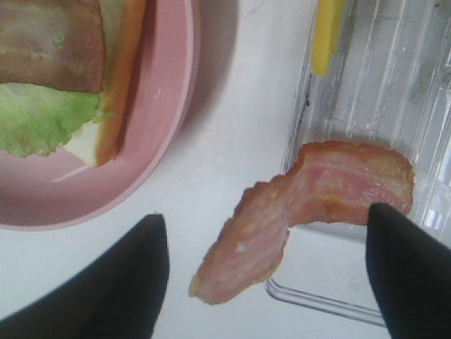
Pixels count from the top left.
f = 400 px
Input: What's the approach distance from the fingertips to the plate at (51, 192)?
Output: Something like 4.0 inches.
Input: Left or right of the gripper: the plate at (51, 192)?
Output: Left, no doubt.
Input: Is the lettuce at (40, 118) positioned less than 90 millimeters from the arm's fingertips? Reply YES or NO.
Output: NO
